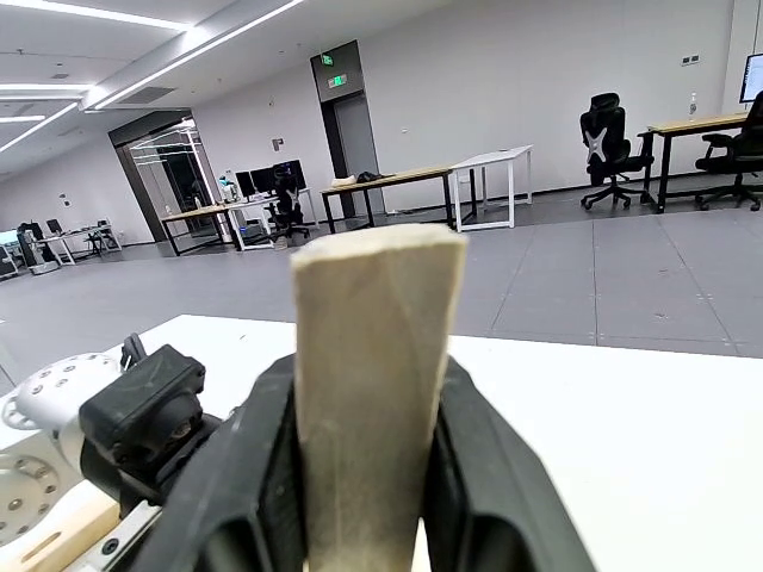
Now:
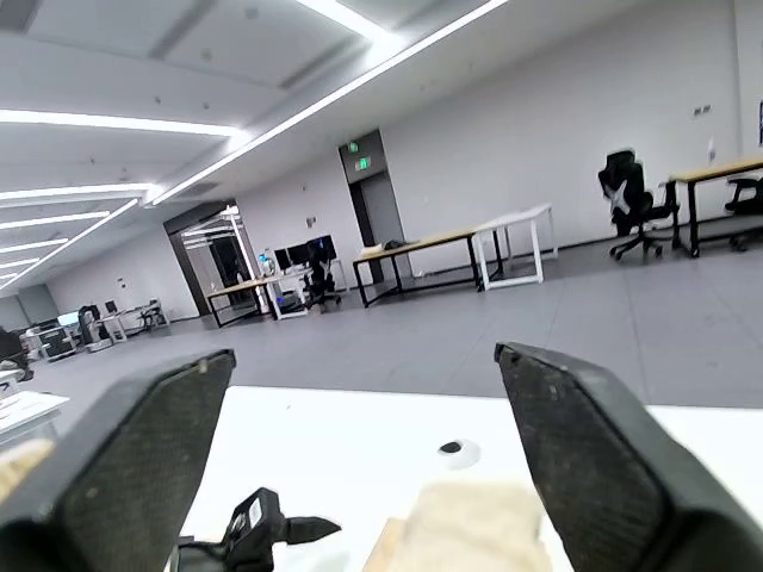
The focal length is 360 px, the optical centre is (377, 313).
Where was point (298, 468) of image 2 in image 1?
hidden
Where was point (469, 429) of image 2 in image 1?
hidden
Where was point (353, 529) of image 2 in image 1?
hidden
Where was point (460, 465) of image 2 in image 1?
hidden
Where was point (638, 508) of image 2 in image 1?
on the gripper
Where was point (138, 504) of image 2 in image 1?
on the gripper
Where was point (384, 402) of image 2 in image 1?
hidden
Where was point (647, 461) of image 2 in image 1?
on the gripper
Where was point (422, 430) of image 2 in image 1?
hidden
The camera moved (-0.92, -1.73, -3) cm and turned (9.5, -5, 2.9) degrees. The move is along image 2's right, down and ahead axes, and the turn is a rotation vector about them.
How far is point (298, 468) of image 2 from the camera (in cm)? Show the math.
Match in image 1: hidden, so can't triangulate
Depth ≈ 49.0 cm
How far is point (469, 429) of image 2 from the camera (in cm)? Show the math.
Match in image 1: hidden, so can't triangulate
Depth ≈ 46.0 cm
